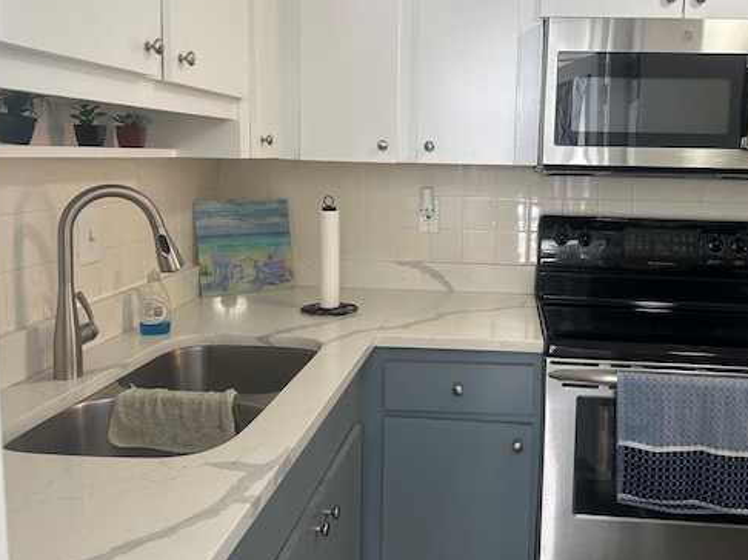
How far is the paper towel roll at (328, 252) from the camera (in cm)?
201.2
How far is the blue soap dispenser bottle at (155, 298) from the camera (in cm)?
176.3
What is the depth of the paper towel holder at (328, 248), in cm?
202.5
